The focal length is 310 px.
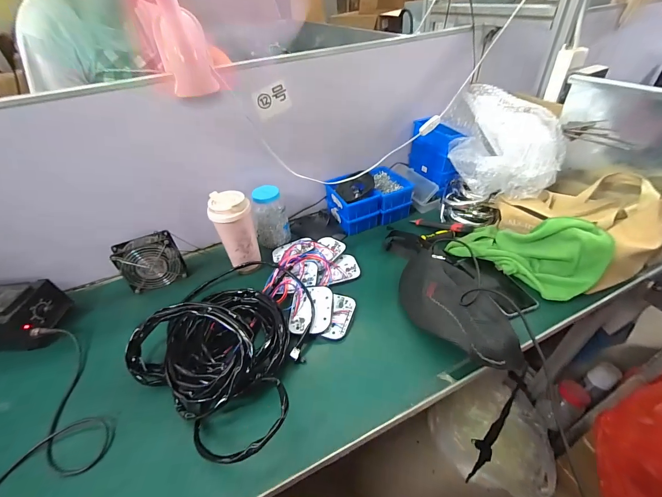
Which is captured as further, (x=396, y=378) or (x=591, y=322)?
(x=591, y=322)

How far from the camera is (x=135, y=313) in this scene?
69.5cm

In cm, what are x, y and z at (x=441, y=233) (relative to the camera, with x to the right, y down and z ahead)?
(28.1, -3.7, 78.6)

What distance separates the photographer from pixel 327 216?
85.4cm

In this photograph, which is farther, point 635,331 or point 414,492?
point 635,331

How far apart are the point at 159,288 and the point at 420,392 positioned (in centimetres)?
63.0

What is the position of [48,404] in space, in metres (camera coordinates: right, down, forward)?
(-0.505, 0.279, 0.551)

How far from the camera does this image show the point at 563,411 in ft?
3.15

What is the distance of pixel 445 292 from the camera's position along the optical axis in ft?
1.95

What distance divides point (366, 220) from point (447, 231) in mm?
210

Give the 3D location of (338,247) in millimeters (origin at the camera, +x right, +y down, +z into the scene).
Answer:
(19, -3, 755)

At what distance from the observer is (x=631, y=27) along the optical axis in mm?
1451

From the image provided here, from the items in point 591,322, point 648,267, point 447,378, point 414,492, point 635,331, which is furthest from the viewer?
point 635,331

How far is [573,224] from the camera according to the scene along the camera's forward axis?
0.59m

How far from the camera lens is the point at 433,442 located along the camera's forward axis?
1.08 metres

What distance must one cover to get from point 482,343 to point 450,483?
2.652 feet

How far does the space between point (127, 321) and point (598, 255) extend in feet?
3.14

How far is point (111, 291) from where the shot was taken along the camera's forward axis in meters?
0.71

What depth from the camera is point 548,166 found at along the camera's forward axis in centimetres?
64.6

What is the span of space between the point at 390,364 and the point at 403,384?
1.59 inches

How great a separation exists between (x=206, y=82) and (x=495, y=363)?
0.71m

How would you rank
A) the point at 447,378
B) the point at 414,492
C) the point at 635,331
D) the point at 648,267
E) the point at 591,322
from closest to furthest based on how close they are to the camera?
the point at 447,378
the point at 648,267
the point at 591,322
the point at 414,492
the point at 635,331

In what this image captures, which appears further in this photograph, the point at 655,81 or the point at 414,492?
the point at 655,81
